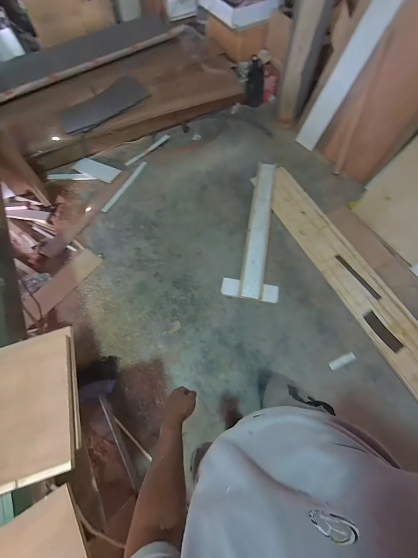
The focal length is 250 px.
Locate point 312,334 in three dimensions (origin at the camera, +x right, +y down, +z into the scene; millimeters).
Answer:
(629, 335, 1501)

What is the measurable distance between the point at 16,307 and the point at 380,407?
1.820 meters

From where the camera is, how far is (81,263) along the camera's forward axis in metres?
1.718

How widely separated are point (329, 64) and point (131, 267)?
2.356 m

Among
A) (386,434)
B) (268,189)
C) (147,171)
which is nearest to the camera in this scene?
(386,434)

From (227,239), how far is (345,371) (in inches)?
43.02

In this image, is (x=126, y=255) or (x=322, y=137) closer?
(x=126, y=255)

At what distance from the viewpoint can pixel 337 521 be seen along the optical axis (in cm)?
21.7

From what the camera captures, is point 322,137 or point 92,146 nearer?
point 322,137

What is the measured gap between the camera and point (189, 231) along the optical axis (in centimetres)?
181.0

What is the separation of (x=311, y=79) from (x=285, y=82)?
0.218 m

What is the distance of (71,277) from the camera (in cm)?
167.2

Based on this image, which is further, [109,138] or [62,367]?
[109,138]

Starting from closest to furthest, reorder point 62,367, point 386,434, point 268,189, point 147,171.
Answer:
point 62,367
point 386,434
point 268,189
point 147,171

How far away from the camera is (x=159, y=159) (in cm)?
219.5

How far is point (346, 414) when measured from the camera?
1.330m

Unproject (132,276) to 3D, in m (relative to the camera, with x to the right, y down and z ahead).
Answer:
(-0.509, -0.016, 1.632)

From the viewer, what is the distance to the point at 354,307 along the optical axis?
5.052ft

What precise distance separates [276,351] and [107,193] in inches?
72.87

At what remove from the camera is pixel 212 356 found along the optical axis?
141.9cm

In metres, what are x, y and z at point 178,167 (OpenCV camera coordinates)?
(-0.266, -0.975, 2.159)

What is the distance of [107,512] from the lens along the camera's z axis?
1.131m

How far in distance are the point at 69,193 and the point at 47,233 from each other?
17.48 inches
